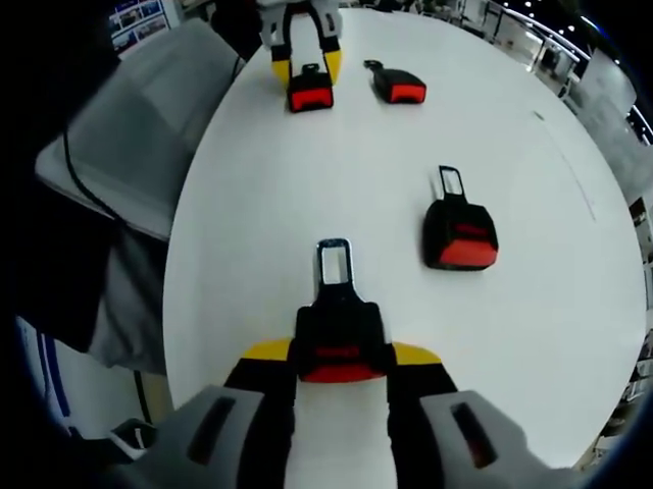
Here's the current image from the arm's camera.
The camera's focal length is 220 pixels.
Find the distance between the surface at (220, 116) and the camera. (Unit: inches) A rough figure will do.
9in
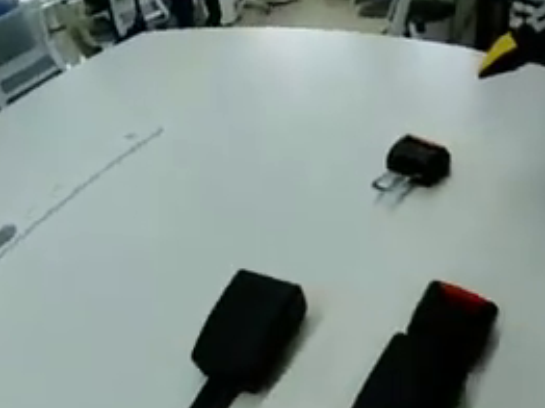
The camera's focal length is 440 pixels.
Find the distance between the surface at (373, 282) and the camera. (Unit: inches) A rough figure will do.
12in
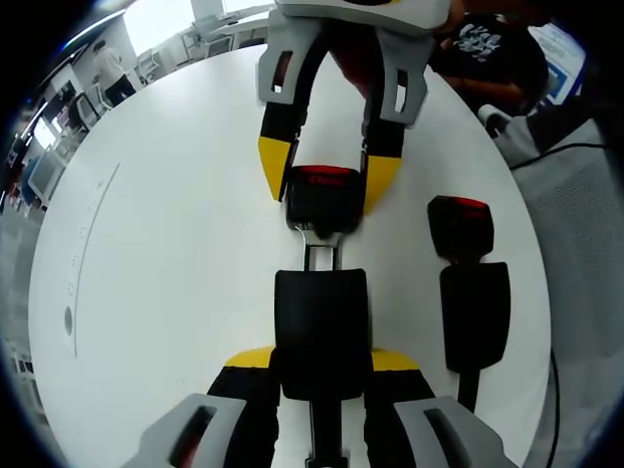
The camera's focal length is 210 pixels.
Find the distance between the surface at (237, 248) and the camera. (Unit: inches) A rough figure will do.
6in
